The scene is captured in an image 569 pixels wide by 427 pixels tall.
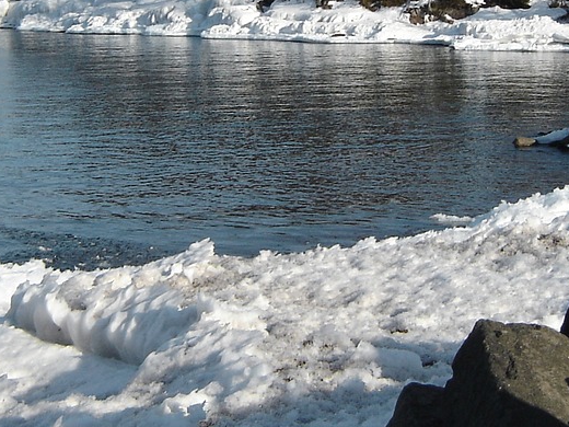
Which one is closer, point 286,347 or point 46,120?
point 286,347

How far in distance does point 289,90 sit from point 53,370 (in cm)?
3349

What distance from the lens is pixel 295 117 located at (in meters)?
35.1

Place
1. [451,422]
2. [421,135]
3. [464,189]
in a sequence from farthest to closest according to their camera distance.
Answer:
[421,135] → [464,189] → [451,422]

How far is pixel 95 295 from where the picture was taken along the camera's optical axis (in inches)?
469

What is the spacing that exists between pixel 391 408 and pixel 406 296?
343 centimetres

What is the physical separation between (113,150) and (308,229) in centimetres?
1083

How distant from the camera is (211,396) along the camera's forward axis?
8.94m

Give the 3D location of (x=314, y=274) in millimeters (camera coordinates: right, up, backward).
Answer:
(355, -715, -12889)

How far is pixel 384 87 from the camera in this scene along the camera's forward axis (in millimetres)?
43854

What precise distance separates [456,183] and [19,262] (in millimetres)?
10377

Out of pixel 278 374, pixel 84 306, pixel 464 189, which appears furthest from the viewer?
pixel 464 189

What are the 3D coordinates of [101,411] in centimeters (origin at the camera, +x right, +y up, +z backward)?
(-153, -163, -901)

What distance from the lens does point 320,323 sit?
10.8 meters

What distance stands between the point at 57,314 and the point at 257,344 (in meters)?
2.70

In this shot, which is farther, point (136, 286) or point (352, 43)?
point (352, 43)

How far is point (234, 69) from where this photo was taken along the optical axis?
53.4m

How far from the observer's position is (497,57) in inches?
2281

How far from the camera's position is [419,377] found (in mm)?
9283

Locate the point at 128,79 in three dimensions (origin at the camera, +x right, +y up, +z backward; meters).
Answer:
(-7.23, 6.19, -48.72)

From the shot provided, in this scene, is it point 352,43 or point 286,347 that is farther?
point 352,43

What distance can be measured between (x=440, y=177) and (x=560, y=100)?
1584cm

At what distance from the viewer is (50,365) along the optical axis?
421 inches
